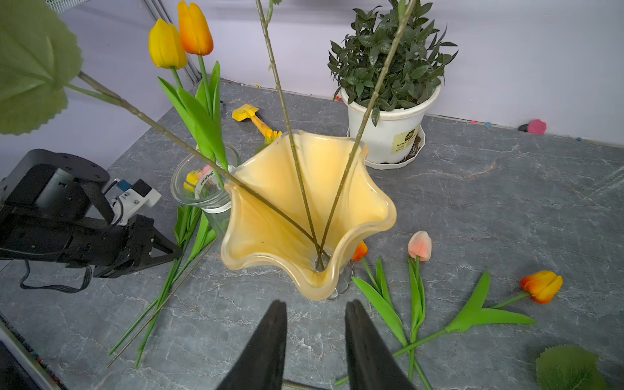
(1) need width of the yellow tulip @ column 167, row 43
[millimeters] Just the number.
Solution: 35
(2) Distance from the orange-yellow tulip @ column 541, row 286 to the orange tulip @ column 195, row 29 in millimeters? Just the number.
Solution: 513
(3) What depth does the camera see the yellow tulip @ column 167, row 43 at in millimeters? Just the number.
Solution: 233
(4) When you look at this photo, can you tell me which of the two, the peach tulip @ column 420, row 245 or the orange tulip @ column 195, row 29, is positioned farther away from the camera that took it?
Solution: peach tulip
